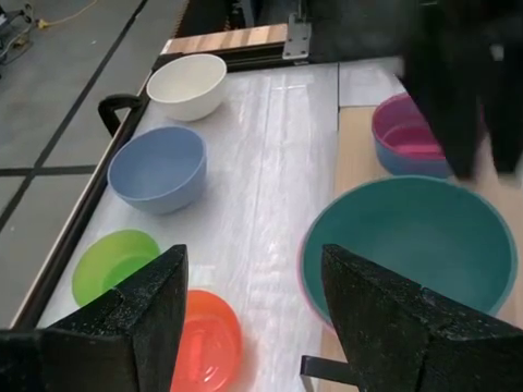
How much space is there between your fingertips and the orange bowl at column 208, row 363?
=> 30.0 centimeters
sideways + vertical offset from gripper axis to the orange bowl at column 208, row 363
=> 2.5 centimeters left and 23.1 centimeters down
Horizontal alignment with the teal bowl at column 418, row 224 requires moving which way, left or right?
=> Right
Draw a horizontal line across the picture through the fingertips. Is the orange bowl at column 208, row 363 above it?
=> No
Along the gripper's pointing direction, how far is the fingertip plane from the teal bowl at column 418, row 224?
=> 18.3 centimeters
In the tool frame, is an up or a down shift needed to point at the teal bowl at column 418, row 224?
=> Down
